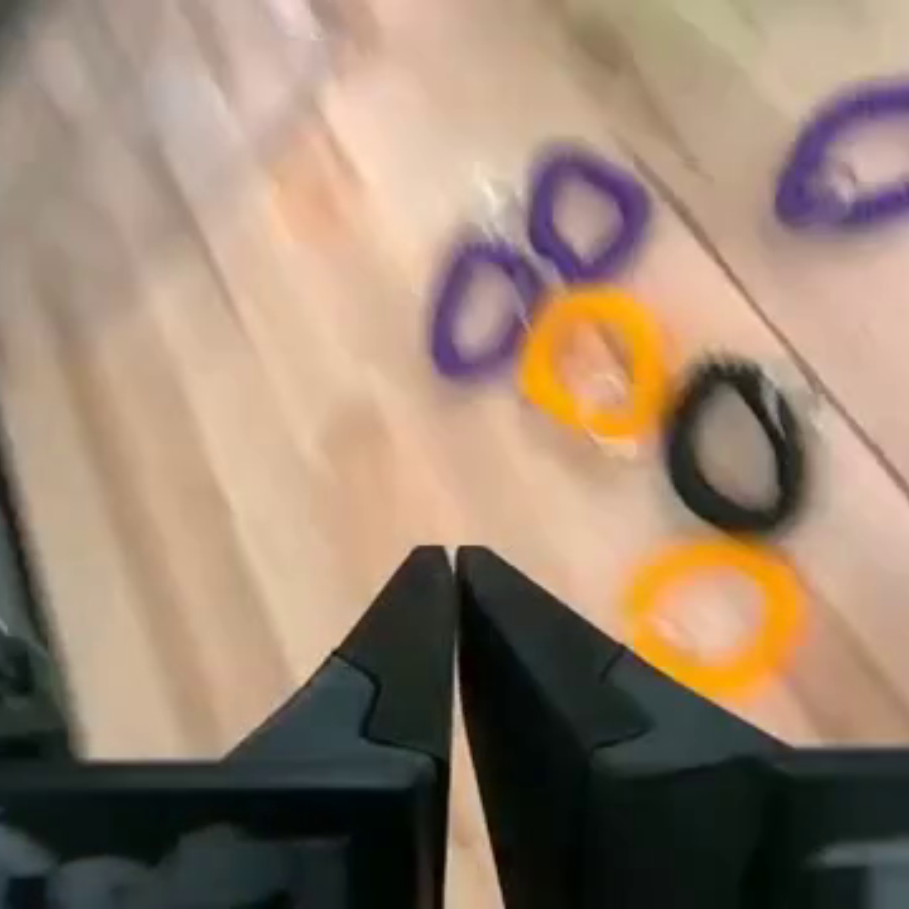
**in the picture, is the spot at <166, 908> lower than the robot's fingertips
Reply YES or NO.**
YES.

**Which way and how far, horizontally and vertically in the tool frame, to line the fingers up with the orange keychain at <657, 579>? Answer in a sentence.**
Shift 7.5cm right and 7.5cm down.

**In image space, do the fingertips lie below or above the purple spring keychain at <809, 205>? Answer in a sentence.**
The fingertips appear below the purple spring keychain at <809, 205> in the 2D image.

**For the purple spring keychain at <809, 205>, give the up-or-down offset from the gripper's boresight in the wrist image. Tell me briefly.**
Approximately 3.8cm up.

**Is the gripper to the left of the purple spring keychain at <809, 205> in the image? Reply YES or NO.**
YES

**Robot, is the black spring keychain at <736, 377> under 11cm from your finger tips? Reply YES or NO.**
NO

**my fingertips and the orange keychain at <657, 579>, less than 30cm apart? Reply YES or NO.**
YES

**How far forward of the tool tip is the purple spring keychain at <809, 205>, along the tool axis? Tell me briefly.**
About 16.4cm, forward only.

